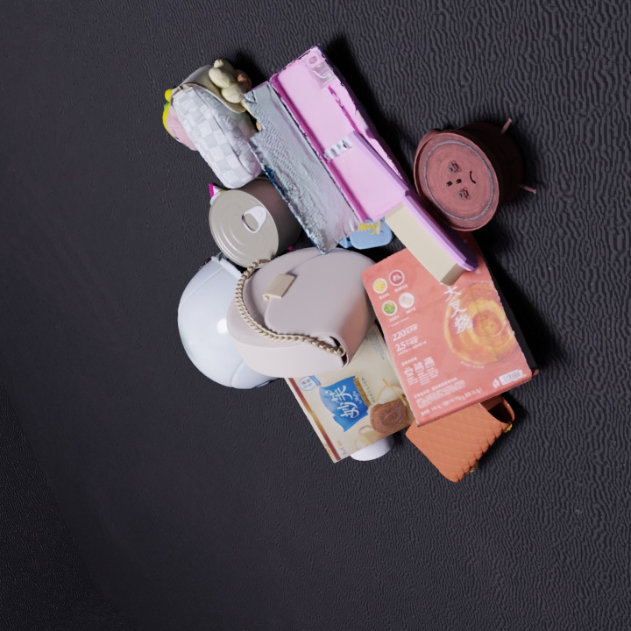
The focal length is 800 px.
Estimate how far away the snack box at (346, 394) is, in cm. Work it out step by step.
Edges: (374, 324), (333, 462)
Real span ≈ 21.5 cm
Apparent span = √((374 − 333)² + (462 − 324)²) = 144 px
Depth = focal length × real span ÷ apparent span = 800 × 21.5 ÷ 144 = 119.4 cm
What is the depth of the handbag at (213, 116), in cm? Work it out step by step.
Edges: (222, 59), (222, 185)
Real span ≈ 18.6 cm
Apparent span = 185 − 59 = 126 px
Depth = focal length × real span ÷ apparent span = 800 × 18.6 ÷ 126 = 118.1 cm
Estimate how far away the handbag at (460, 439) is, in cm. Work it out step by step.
Edges: (431, 463), (501, 396)
Real span ≈ 14.2 cm
Apparent span = √((501 − 431)² + (463 − 396)²) = 97 px
Depth = focal length × real span ÷ apparent span = 800 × 14.2 ÷ 97 = 117.1 cm
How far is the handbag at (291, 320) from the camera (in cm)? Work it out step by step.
Edges: (225, 317), (374, 317)
Real span ≈ 21.0 cm
Apparent span = 374 − 225 = 149 px
Depth = focal length × real span ÷ apparent span = 800 × 21.0 ÷ 149 = 112.8 cm
